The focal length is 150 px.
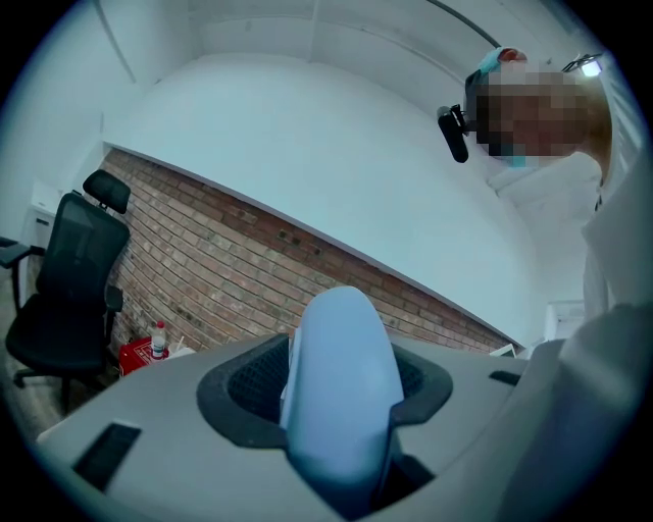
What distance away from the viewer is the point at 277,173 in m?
0.670

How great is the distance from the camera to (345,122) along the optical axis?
2.673 feet

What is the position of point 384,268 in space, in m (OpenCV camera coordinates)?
(0.289, 0.045, 0.750)

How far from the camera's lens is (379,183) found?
0.771 meters

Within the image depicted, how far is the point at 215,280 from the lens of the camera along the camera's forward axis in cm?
67.0

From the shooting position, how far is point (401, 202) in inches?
30.72

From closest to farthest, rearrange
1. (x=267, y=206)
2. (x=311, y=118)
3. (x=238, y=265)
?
(x=267, y=206) → (x=238, y=265) → (x=311, y=118)

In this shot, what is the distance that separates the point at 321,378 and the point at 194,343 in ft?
3.081

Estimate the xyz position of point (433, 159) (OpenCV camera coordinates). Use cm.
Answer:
(81.5, -77.2, 92.2)

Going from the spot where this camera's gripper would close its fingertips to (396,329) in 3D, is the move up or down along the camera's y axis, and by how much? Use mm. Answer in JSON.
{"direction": "down", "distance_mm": 355}

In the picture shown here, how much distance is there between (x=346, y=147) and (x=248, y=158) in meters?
0.544

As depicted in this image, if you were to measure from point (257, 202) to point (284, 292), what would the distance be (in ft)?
1.450

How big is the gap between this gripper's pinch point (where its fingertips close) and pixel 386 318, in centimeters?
81.8

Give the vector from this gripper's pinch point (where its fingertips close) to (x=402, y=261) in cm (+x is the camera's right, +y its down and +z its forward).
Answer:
(36.9, -4.5, 61.4)

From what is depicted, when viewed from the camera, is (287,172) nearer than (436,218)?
Yes

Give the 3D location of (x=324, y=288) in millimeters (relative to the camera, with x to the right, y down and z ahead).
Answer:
(-10, 143, 771)

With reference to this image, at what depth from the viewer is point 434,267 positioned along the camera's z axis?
0.761 metres

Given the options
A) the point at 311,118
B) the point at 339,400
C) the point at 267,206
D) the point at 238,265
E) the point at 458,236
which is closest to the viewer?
the point at 339,400

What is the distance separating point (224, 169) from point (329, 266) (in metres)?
0.732

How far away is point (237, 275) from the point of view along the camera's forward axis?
696mm

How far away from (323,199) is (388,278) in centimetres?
55.8

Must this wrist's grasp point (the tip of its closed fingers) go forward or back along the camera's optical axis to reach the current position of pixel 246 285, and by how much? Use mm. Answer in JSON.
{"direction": "forward", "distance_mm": 587}

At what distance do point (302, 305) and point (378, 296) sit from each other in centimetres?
41.1

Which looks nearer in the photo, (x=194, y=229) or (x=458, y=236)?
(x=194, y=229)

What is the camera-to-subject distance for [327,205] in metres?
0.690

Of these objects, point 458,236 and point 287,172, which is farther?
point 458,236

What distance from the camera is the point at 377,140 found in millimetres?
835
